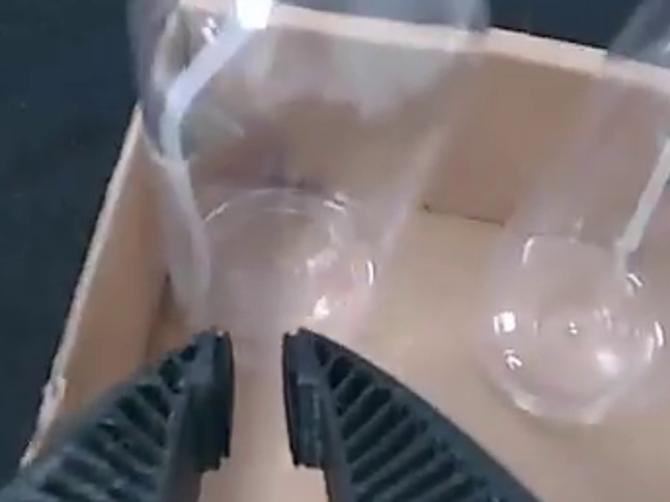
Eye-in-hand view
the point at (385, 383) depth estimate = 12 cm
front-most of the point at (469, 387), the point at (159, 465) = the point at (159, 465)
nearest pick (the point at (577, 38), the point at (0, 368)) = the point at (0, 368)
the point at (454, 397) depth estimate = 17 cm
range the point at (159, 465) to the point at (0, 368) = 8 cm
